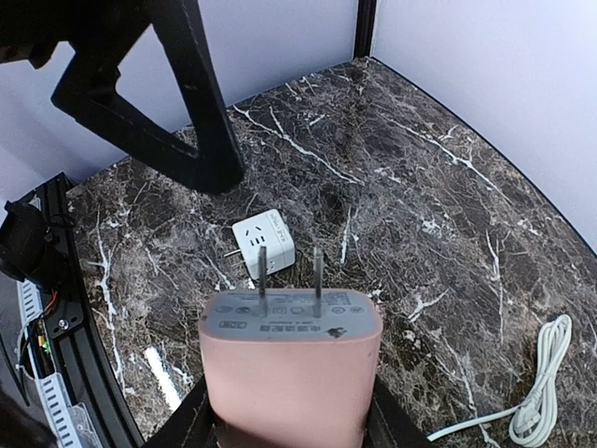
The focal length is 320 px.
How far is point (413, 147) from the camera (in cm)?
50.2
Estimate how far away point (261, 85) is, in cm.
61.6
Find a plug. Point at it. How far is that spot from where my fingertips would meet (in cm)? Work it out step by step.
Where the fingertips would meet: at (290, 386), depth ≈ 9.4 cm
Plug: at (264, 229), depth ≈ 35.9 cm
Ahead = object depth - fingertip depth = 35.9 - 9.4 = 26.5 cm
Right of the fingertips ≈ -2.9 cm
Down from the fingertips ≈ -4.7 cm
Total distance = sqrt(ahead^2 + right^2 + down^2) = sqrt(26.5^2 + (-2.9)^2 + (-4.7)^2) = 27.1 cm
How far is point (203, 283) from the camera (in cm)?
38.7
